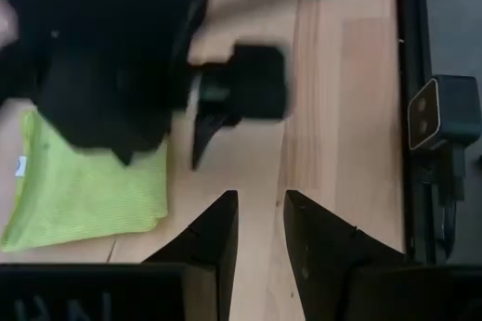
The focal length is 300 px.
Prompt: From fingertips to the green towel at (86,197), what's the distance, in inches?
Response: 9.1 inches.

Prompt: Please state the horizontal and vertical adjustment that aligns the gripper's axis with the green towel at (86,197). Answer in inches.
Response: Left by 5.9 inches and down by 3.1 inches.

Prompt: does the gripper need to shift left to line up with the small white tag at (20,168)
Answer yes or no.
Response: Yes.

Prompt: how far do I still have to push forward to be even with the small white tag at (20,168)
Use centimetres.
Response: 19.2 centimetres.

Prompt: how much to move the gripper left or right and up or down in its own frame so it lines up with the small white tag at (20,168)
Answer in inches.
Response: Left by 9.2 inches and down by 2.5 inches.

